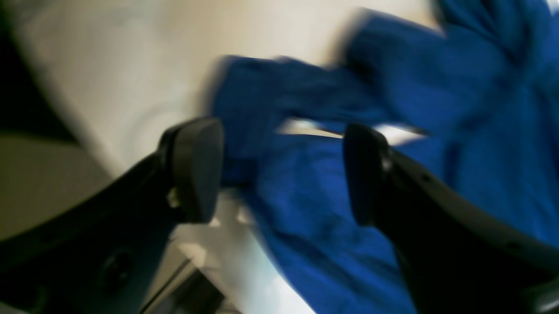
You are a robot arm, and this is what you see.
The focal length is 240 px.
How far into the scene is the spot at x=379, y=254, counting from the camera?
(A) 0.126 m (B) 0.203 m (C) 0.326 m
(B) 0.203 m
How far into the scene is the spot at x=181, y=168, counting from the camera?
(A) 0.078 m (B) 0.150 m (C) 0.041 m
(A) 0.078 m
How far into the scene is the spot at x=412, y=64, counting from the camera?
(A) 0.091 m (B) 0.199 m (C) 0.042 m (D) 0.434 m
(B) 0.199 m
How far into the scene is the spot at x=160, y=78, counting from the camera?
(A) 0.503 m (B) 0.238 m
(B) 0.238 m
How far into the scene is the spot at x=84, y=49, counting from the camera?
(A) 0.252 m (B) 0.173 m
(A) 0.252 m
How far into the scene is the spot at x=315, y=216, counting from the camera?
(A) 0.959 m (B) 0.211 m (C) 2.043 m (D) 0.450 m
(B) 0.211 m
